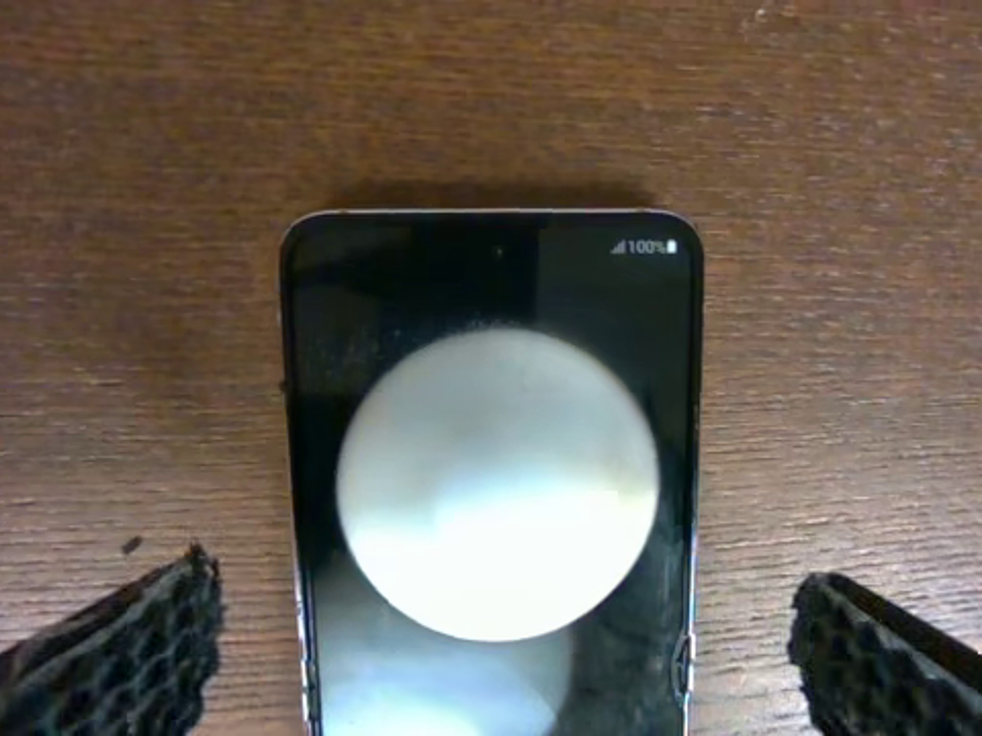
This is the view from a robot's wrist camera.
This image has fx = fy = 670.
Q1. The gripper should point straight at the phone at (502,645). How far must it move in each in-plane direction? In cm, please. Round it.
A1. Left: 0 cm, down: 3 cm

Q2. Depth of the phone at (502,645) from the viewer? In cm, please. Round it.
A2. 12 cm

